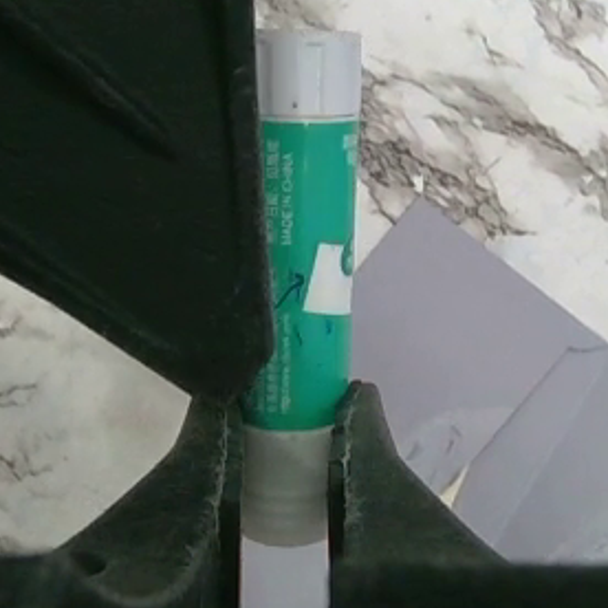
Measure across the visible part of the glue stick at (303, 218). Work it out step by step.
Physical size: about 7.8 cm
Edge pixels: (293, 545), (309, 34)
Size in the image = sqrt((309 - 293)^2 + (545 - 34)^2) = 511 px
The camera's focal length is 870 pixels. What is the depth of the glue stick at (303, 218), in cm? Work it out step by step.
Depth = focal length * physical size / size in the image = 870 * 7.8 / 511 = 13.3 cm
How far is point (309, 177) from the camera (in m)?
0.126
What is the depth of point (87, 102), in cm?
9.9
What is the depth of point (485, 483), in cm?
35.5
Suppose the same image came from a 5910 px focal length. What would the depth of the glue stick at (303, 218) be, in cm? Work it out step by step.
Depth = focal length * physical size / size in the image = 5910 * 7.8 / 511 = 90.2 cm
